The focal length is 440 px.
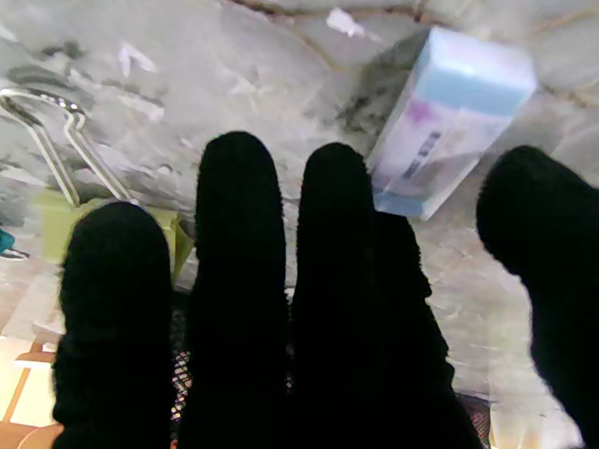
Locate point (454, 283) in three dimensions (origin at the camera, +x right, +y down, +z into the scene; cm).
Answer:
(6.4, 2.4, 17.5)

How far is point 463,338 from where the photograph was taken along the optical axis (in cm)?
23.7

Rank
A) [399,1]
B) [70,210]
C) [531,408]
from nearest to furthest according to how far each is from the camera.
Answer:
[399,1] → [70,210] → [531,408]

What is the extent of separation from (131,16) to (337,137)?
0.052 metres

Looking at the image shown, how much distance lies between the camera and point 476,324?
8.38 inches

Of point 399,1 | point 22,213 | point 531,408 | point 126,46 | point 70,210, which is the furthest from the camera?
point 531,408

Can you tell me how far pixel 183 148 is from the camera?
12.9 cm

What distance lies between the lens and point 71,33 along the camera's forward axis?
99 millimetres

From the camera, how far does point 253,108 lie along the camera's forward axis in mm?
108

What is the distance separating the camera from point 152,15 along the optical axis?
0.298ft

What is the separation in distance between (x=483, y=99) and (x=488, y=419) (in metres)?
0.412

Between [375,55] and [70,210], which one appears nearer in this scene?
[375,55]

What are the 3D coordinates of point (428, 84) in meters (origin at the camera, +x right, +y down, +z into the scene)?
(0.025, -0.026, 0.081)

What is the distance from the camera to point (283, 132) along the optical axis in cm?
11.5

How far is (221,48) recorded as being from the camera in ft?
0.310

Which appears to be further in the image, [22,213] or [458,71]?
[22,213]

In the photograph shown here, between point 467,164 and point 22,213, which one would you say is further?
point 22,213

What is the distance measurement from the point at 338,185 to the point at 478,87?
0.032 meters

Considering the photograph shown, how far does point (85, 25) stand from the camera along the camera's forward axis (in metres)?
0.096

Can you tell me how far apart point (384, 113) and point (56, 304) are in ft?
1.003

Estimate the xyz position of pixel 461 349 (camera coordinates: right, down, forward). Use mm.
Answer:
(98, 76, 256)

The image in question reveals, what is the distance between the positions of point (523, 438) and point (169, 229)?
1.992ft

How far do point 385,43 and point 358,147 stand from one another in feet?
0.105
